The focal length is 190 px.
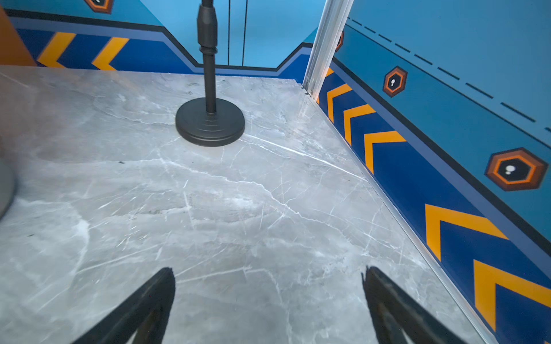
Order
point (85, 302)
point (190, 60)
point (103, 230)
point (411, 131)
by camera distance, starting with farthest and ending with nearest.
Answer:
point (190, 60) → point (411, 131) → point (103, 230) → point (85, 302)

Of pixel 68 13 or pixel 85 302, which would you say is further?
pixel 68 13

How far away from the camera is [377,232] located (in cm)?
25.8

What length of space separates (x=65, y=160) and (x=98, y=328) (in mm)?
275

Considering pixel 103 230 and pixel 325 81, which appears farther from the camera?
pixel 325 81

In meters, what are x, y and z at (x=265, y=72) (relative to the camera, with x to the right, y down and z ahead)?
(-0.009, -0.230, 0.508)

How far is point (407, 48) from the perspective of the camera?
12.51 inches

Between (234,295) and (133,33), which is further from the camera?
(133,33)

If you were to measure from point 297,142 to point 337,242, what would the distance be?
0.173 metres

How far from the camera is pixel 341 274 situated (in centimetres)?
21.3

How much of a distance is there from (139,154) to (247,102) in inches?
8.69

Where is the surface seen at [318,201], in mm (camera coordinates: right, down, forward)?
(70, 46, 273)

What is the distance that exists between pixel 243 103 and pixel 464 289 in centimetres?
45.0

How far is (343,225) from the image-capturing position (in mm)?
254

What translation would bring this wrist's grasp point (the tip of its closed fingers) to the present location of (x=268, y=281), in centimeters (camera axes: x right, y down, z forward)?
(0.1, 5.8, 10.2)

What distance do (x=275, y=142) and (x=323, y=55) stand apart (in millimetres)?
296

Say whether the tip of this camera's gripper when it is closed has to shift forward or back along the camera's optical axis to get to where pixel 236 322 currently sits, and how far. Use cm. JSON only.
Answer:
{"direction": "forward", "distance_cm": 7.6}

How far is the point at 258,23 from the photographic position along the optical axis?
16.83 inches

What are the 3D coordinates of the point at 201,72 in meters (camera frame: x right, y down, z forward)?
(-0.159, -0.209, 0.461)

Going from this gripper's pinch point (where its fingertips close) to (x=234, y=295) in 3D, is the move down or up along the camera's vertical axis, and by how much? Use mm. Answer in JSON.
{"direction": "down", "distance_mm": 64}

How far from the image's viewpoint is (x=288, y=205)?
0.259 metres

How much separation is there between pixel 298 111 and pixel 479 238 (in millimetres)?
333

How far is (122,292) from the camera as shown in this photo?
17.0 cm

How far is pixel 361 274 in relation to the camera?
0.218 m

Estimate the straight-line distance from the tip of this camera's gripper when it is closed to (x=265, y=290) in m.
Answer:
0.116

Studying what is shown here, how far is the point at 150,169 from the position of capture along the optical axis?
0.256 m

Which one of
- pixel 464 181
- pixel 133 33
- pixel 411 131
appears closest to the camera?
pixel 464 181
